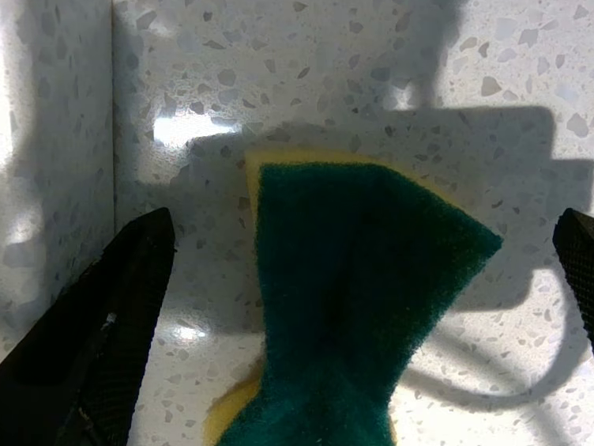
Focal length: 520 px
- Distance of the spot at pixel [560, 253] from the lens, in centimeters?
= 12.2
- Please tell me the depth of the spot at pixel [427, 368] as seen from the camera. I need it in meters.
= 0.150
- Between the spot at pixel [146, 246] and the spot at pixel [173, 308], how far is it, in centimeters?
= 3.5
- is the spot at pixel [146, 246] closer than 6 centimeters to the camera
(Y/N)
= N
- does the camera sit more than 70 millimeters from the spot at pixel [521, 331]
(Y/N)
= Y
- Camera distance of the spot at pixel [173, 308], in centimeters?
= 13.6
